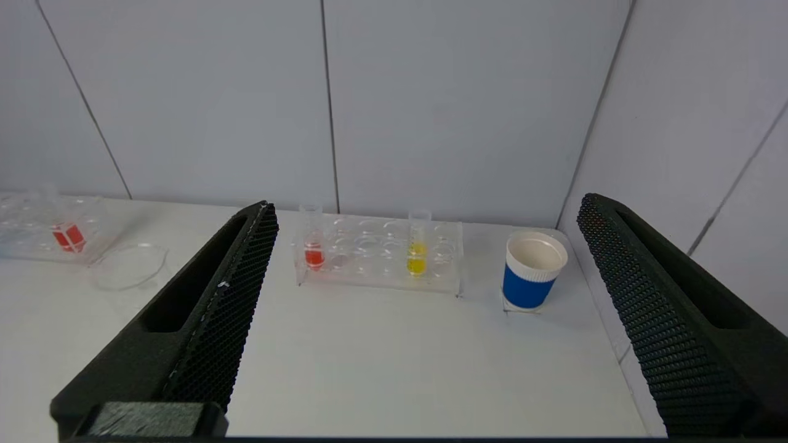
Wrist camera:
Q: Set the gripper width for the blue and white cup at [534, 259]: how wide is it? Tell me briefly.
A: Just about 6.4 cm.
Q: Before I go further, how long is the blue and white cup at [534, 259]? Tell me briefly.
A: Estimated 10.7 cm.
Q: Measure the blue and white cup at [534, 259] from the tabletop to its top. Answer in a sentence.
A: I'd say 8.9 cm.
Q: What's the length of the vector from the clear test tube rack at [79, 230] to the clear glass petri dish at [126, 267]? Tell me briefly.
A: About 20.8 cm, straight-line.
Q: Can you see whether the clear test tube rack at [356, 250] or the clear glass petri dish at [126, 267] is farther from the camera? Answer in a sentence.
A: The clear test tube rack is more distant.
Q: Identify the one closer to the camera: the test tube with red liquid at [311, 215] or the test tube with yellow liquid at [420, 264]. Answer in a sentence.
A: It's the test tube with yellow liquid.
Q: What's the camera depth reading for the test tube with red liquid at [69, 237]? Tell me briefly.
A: Depth: 58.2 cm.
